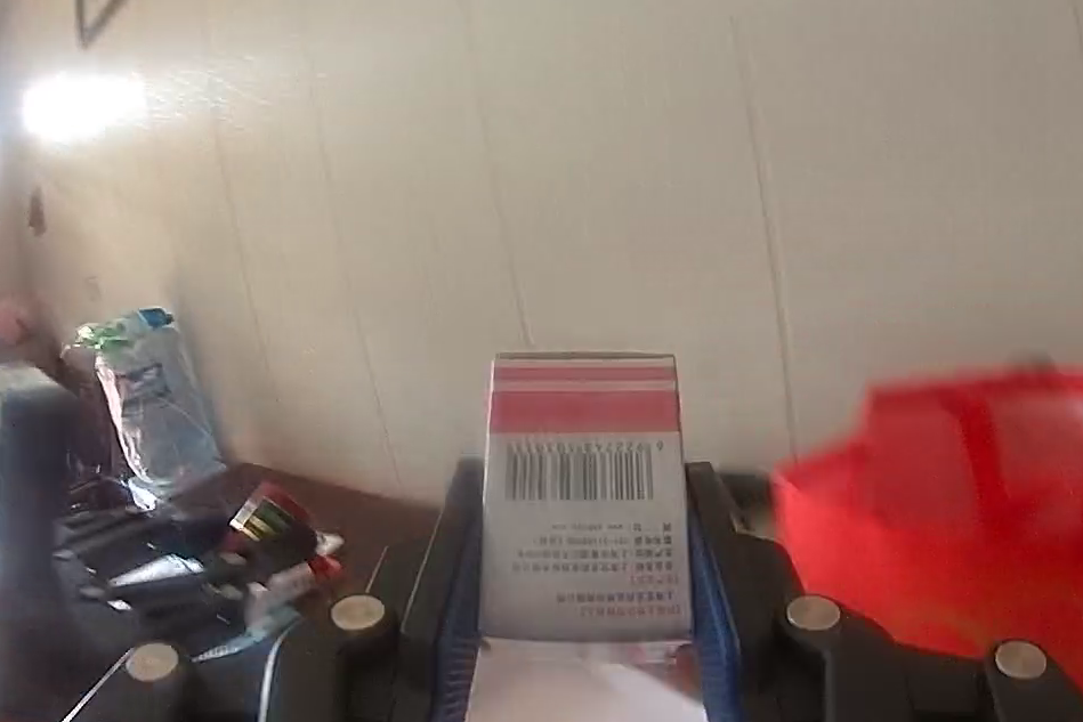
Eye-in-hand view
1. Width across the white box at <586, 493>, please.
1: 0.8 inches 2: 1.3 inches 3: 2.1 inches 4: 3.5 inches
2
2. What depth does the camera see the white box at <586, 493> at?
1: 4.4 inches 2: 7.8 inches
1
